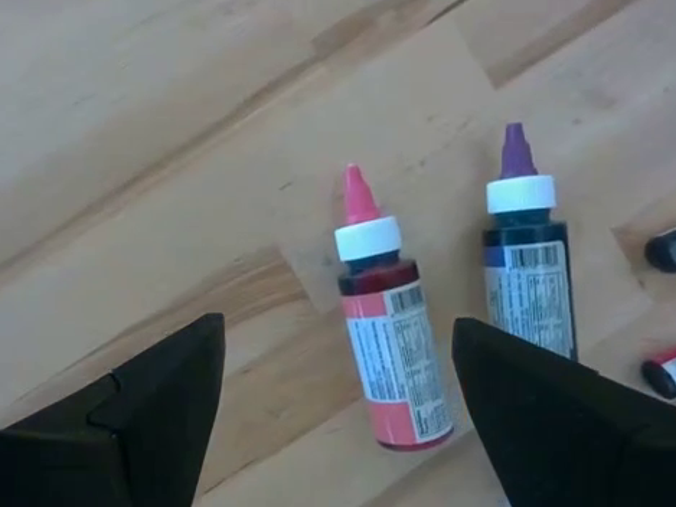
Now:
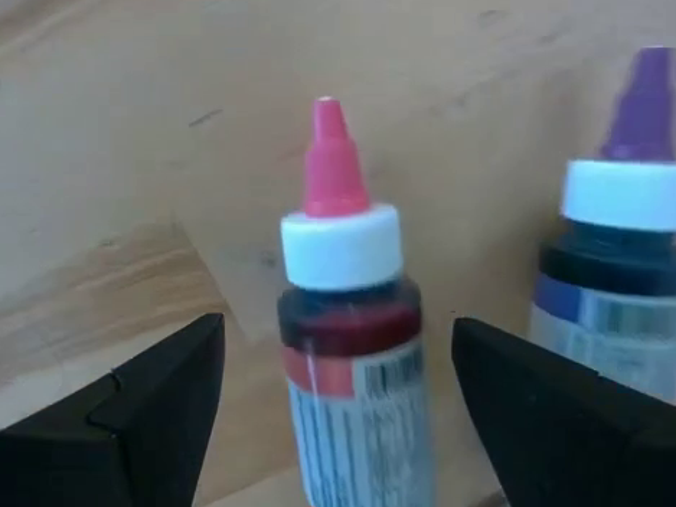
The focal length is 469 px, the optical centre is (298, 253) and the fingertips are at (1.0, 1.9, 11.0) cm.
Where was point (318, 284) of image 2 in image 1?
[358, 256]
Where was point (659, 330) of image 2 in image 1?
[547, 260]
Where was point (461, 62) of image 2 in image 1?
[419, 142]
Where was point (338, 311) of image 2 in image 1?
[370, 268]
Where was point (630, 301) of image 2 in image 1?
[529, 247]
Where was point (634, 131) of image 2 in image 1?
[513, 162]
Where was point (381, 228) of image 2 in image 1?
[387, 224]
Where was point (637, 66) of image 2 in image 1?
[507, 133]
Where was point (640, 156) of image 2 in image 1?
[519, 174]
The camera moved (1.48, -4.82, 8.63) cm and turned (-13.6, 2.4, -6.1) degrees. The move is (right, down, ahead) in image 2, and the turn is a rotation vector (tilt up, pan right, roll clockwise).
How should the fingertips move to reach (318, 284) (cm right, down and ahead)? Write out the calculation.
In image 1: (358, 256)
Lens distortion: small
Without the rotation = (358, 256) rotated by (13.6, -2.4, 6.1) degrees = (345, 149)
Shift in y = 149 − 284 = -135 px
Pixels from centre = 149 − 253 = -104 px
Depth = (focal length × move down − pixels from centre × move ahead) / shift = (469 × (-4.82) − (-104) × 8.63) / (-135) = (-2260.58 − (-897.52)) / (-135) = -1363.06 / (-135) = 10.1 cm
Right of the camera = (x − centre x) × depth / focal length = (318 − 298) × 10.1 / 469 = 0.4 cm
Down from the camera = (y − centre y) × depth / focal length = (284 − 253) × 10.1 / 469 = 0.7 cm
From the fingertips = (right, down, depth) − fingertips = (0.4, 0.7, 10.1) − (1.0, 1.9, 11.0) = (-0.6, -1.2, -0.9) cm
Between the fingers? maybe
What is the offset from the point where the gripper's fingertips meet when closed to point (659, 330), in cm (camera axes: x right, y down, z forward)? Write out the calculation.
In image 1: (547, 260)
Lens distortion: small
Without the rotation = (547, 260) rotated by (13.6, -2.4, 6.1) degrees = (530, 174)
Shift in y = 174 − 330 = -156 px
Pixels from centre = 174 − 253 = -79 px
Depth = (focal length × move down − pixels from centre × move ahead) / shift = (469 × (-4.82) − (-79) × 8.63) / (-156) = (-2260.58 − (-681.77)) / (-156) = -1578.81 / (-156) = 10.1 cm
Right of the camera = (x − centre x) × depth / focal length = (659 − 298) × 10.1 / 469 = 7.8 cm
Down from the camera = (y − centre y) × depth / focal length = (330 − 253) × 10.1 / 469 = 1.7 cm
From the fingertips = (right, down, depth) − fingertips = (7.8, 1.7, 10.1) − (1.0, 1.9, 11.0) = (6.8, -0.2, -0.9) cm
Between the fingers? no
